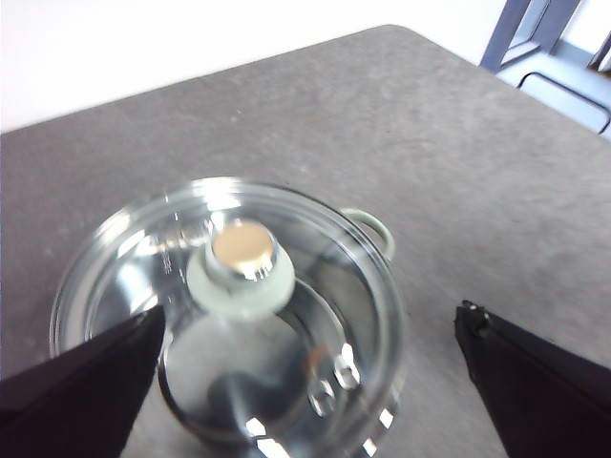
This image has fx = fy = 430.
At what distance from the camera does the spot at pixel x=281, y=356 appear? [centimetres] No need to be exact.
39 centimetres
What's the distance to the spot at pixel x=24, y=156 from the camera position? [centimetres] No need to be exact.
58 centimetres
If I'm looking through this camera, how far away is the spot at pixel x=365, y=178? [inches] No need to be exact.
25 inches
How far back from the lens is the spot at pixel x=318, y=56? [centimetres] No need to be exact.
90 centimetres
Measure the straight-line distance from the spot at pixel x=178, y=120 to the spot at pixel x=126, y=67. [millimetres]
111 millimetres
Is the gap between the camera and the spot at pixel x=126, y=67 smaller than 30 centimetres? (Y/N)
N
